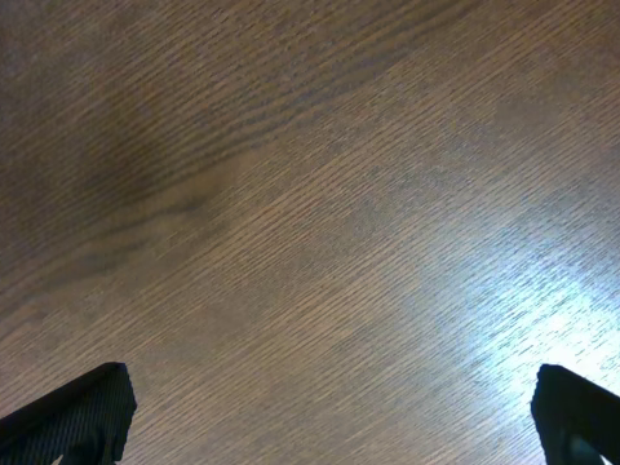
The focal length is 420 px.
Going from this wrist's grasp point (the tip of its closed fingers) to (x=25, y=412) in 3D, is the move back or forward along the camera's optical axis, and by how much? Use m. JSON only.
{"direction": "back", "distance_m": 0.024}

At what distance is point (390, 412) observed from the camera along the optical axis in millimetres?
217

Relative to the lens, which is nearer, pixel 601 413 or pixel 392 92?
pixel 601 413

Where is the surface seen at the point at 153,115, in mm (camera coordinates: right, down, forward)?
(-75, -56, 203)

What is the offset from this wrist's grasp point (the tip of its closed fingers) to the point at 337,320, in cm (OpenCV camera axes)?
(1.0, 1.0, 11.8)

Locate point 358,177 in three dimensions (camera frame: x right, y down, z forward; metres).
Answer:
(0.024, -0.027, 0.207)

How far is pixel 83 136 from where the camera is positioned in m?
0.204

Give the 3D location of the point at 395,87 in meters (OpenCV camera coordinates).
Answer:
(0.042, -0.071, 0.204)

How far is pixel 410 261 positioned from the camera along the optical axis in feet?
0.692

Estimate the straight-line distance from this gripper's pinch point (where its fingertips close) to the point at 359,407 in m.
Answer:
0.136

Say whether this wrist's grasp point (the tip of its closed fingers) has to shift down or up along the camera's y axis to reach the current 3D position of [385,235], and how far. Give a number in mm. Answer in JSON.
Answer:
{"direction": "up", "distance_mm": 33}

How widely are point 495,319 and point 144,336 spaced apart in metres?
0.179

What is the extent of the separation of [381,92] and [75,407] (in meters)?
0.179

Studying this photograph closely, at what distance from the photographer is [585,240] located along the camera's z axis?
8.33 inches

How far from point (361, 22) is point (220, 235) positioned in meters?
0.124

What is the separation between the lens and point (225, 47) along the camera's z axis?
0.660 ft

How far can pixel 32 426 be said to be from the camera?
6.7 cm

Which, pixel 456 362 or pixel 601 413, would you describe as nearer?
pixel 601 413

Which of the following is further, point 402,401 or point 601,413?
point 402,401

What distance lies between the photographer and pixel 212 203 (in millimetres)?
207

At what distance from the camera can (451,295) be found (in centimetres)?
21.3

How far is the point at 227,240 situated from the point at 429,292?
0.105m

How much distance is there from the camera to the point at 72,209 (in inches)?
8.13

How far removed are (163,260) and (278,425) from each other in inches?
4.04

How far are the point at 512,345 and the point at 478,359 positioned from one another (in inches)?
0.76
